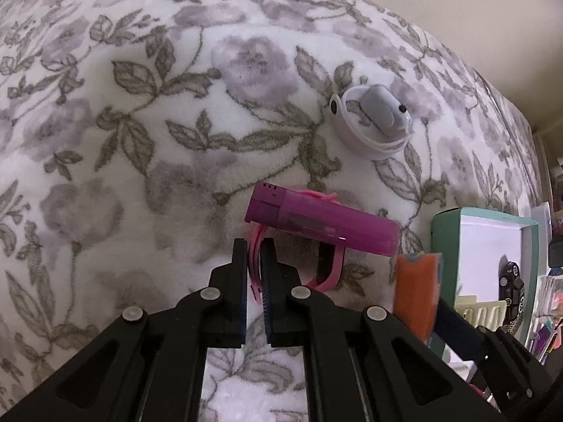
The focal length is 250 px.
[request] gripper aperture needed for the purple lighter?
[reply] 1.9 cm.
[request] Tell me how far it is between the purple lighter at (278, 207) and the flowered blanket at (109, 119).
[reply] 13.2 cm.
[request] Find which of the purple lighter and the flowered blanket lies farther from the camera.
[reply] The flowered blanket.
